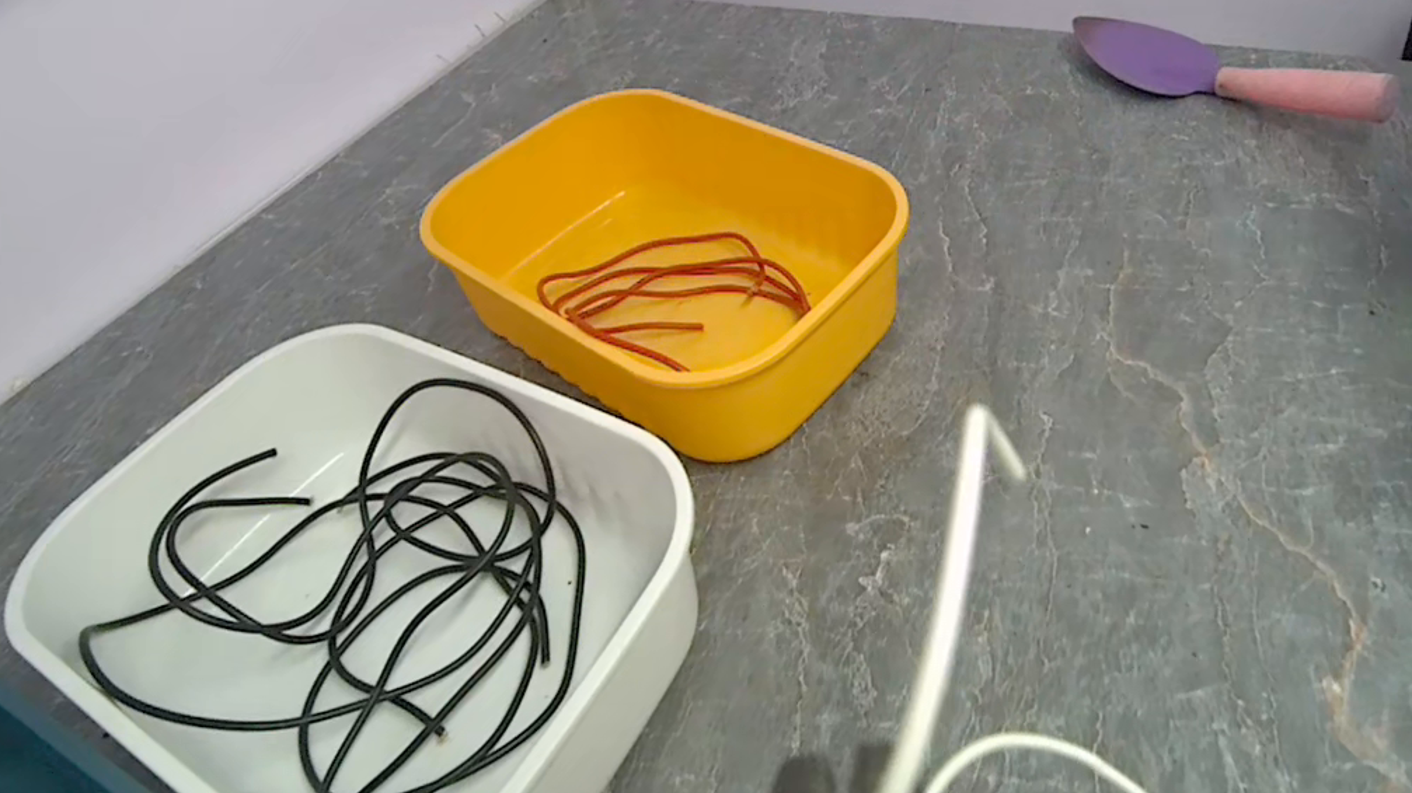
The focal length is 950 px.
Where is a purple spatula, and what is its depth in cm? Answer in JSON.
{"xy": [1160, 60], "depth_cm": 62.8}
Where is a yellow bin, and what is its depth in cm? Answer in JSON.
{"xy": [645, 166], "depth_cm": 58.7}
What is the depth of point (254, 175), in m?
0.69
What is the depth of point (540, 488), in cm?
42.1
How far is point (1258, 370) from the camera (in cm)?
43.1
